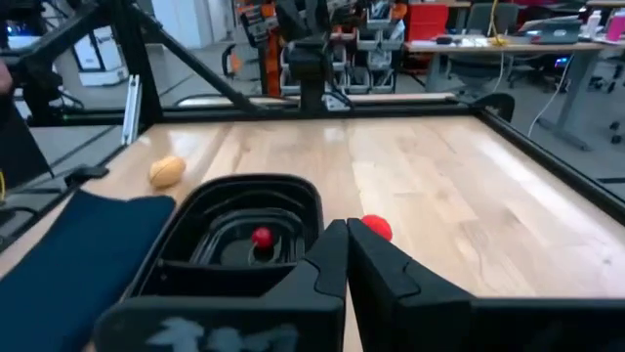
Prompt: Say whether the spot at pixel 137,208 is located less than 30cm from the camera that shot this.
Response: no

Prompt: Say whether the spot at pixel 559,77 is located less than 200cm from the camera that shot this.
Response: no

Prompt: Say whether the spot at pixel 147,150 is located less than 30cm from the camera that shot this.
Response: no

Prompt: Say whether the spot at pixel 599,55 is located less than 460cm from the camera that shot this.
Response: yes

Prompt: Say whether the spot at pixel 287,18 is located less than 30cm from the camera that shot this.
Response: no

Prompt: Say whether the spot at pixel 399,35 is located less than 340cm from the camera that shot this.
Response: yes

